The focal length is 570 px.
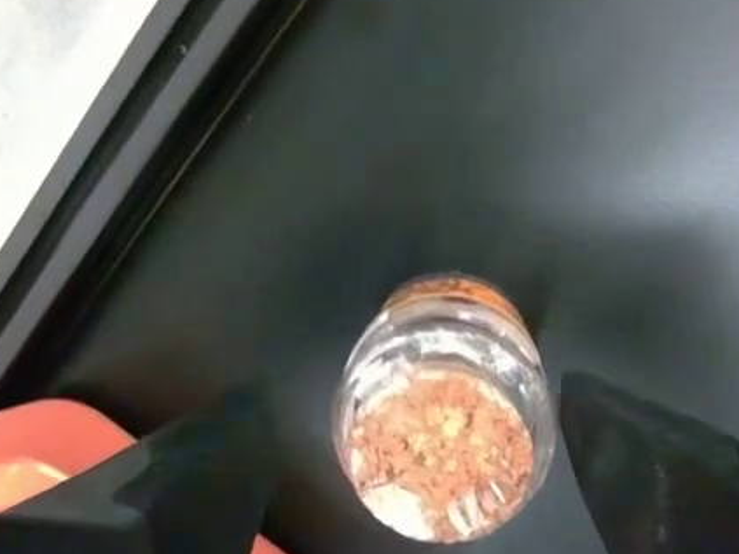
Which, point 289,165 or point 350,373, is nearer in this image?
point 350,373

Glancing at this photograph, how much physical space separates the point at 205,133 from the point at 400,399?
9.2cm

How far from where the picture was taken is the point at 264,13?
0.423 ft

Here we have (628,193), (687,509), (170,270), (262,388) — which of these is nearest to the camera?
(687,509)

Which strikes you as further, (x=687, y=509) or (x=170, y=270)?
(x=170, y=270)

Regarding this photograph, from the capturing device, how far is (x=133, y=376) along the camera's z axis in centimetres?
16.2

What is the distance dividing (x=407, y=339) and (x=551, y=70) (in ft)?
0.248

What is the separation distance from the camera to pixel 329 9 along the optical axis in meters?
0.136

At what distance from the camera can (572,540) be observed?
0.149 meters

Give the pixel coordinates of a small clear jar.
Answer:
[448, 409]

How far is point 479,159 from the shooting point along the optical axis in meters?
0.136

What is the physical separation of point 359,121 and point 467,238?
0.039m

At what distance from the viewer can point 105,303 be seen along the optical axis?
0.158 metres

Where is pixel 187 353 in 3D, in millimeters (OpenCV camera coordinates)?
(-51, 22, 158)

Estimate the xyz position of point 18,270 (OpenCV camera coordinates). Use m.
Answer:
(-0.088, -0.002, 0.142)

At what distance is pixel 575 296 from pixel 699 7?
0.068 m

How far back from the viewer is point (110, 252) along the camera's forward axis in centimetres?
15.0

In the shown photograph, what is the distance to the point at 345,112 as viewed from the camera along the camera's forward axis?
0.139 metres
